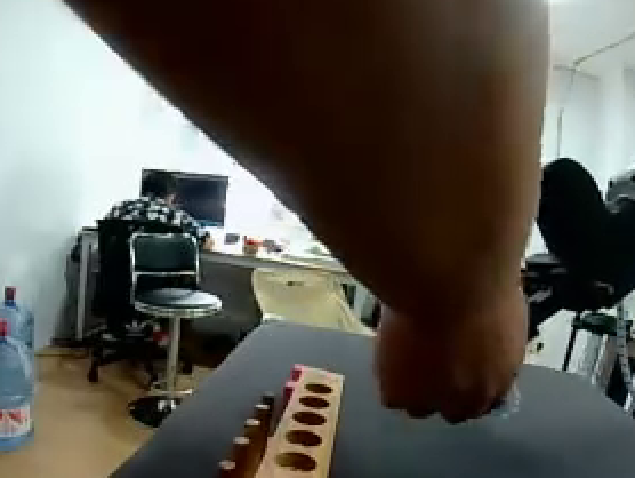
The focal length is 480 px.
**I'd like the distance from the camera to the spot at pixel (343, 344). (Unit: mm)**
~864 mm

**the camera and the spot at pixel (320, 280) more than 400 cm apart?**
nope

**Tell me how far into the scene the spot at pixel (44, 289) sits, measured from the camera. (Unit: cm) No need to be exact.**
~244 cm

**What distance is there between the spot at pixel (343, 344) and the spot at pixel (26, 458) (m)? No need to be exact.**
~1.33 m

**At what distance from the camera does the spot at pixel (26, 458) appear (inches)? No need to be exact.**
~54 in

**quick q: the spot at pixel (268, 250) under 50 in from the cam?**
nope

